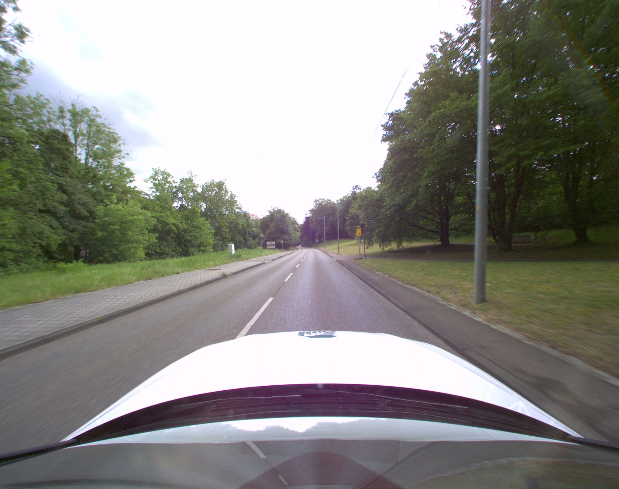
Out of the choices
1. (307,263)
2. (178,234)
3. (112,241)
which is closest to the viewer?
(307,263)

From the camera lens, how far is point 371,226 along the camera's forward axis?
85.0ft

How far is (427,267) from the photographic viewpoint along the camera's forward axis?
33.6 ft

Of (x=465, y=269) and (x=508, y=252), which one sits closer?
(x=465, y=269)

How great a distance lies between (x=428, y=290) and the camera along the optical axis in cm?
662

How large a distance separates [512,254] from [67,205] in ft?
113

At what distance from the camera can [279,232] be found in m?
72.9

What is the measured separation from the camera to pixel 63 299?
6.86 metres

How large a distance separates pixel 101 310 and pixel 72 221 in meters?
22.7

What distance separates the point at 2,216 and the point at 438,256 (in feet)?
92.3

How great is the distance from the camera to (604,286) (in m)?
4.80

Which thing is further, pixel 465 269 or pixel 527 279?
pixel 465 269

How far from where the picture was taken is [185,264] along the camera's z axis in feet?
50.1

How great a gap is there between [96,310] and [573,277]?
11.7 meters

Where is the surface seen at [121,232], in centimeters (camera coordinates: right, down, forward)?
(-1796, -94, 2163)

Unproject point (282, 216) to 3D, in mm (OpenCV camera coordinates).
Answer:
(-9924, -8278, 74312)

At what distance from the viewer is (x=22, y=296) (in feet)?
21.6

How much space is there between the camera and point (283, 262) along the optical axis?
21698 millimetres

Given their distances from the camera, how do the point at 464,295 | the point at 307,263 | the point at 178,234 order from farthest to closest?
the point at 178,234
the point at 307,263
the point at 464,295

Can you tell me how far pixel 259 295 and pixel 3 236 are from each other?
646 inches

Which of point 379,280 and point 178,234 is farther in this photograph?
point 178,234

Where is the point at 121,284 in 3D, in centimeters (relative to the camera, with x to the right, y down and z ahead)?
(-756, 160, 909)

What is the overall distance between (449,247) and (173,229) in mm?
36743
